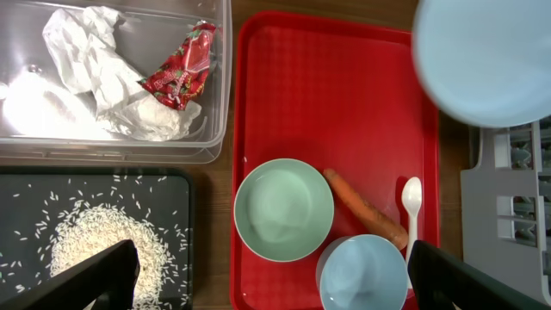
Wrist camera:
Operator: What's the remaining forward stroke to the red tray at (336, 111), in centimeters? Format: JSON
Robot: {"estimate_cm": 31.4}
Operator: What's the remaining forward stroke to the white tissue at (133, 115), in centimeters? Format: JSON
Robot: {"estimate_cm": 20.9}
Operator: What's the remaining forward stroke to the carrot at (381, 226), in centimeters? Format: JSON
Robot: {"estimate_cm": 21.5}
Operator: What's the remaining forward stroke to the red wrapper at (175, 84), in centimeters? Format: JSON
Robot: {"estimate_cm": 25.5}
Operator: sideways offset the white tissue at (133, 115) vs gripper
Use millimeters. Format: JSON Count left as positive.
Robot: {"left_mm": 150}
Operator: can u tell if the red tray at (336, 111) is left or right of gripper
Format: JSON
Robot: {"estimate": "right"}
